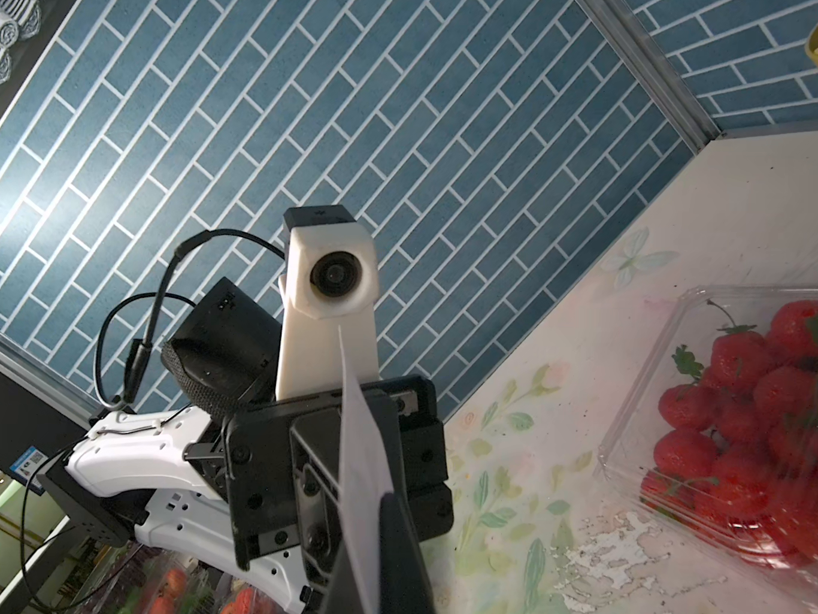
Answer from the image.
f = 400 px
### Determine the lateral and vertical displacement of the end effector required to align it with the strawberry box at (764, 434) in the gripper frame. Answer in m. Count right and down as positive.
(0.276, 0.129)

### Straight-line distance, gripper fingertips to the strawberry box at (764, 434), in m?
0.338

